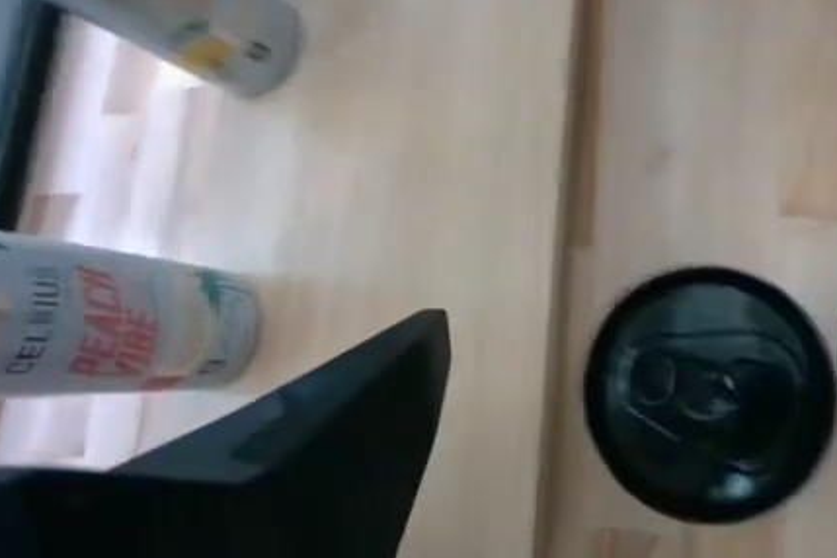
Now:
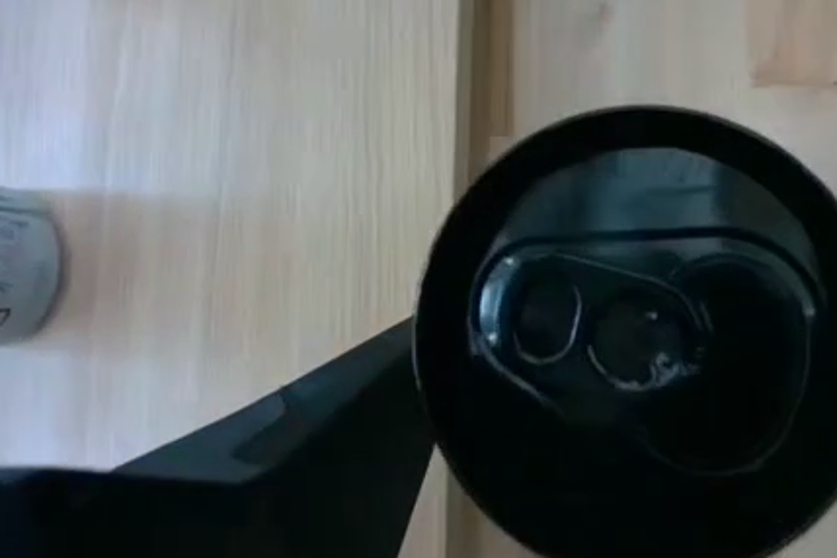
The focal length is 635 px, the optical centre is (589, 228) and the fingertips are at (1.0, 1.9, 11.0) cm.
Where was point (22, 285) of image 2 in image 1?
[235, 343]
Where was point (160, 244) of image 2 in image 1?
[330, 316]
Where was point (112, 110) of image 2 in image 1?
[303, 219]
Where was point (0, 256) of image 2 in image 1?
[227, 321]
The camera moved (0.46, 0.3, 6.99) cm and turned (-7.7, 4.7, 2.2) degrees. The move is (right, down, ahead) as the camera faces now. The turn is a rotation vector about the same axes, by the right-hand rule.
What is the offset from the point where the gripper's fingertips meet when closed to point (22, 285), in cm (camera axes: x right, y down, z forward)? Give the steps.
Match in image 1: (235, 343)
Lens distortion: small
Corrected for the turn = (235, 343) rotated by (7.7, -4.7, -2.2) degrees = (173, 275)
Parallax in x = 173 − 22 = 151 px
Pixels from centre = 173 − 589 = -416 px
Depth = (focal length × move right − pixels from centre × move ahead) ÷ parallax = (635 × 0.46 − (-416) × 6.99) ÷ 151 = (292.1 − (-2907.84)) ÷ 151 = 3199.94 ÷ 151 = 21.2 cm
Right of the camera ≈ -19.2 cm
Down from the camera ≈ 1.9 cm
From the fingertips = (right, down, depth) − fingertips = (-19.2, 1.9, 21.2) − (1.0, 1.9, 11.0) = (-20.2, 0.0, 10.2) cm
Would closing now pinch that exact spot? no
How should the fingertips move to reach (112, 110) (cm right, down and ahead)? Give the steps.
Match in image 1: (303, 219)
Lens distortion: small
Corrected for the turn = (303, 219) rotated by (7.7, -4.7, -2.2) degrees = (233, 143)
Parallax in x = 233 − 112 = 121 px
Pixels from centre = 233 − 589 = -356 px
Depth = (focal length × move right − pixels from centre × move ahead) ÷ parallax = (635 × 0.46 − (-356) × 6.99) ÷ 121 = (292.1 − (-2488.44)) ÷ 121 = 2780.54 ÷ 121 = 23.0 cm
Right of the camera ≈ -17.5 cm
Down from the camera ≈ -4.3 cm
From the fingertips = (right, down, depth) − fingertips = (-17.5, -4.3, 23.0) − (1.0, 1.9, 11.0) = (-18.5, -6.2, 12.0) cm
Would closing now pinch that exact spot? no
